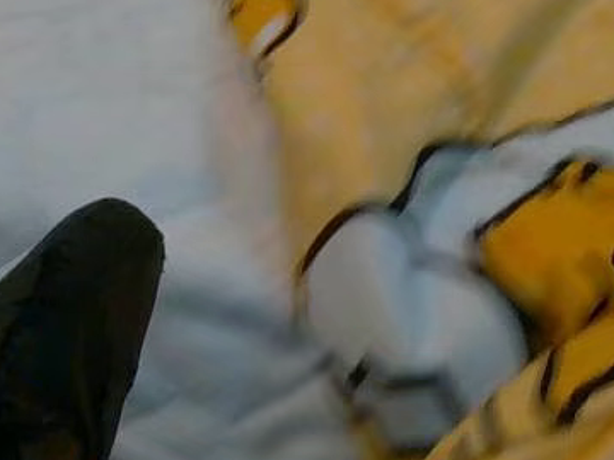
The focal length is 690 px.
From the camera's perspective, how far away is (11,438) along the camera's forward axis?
0.207 feet

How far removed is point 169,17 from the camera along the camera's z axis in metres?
0.473

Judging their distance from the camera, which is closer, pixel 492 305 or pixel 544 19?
pixel 492 305

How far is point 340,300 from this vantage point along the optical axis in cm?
27.7

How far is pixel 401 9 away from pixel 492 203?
132 mm

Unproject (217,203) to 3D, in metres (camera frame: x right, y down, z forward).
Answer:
(-0.046, -0.014, 0.356)

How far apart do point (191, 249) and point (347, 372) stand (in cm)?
11.1

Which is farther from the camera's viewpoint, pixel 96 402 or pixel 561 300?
pixel 561 300

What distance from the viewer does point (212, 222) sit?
35.1 cm

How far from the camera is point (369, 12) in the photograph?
363 mm

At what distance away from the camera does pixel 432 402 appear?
256 millimetres

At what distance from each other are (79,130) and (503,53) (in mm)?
243

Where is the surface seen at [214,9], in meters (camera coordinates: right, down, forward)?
(-0.065, -0.155, 0.476)

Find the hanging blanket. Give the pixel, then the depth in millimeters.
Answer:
(514, 208), 302 millimeters

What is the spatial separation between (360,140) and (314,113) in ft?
0.093

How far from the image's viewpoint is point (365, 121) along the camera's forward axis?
0.299 meters

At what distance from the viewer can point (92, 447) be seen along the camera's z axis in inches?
2.96
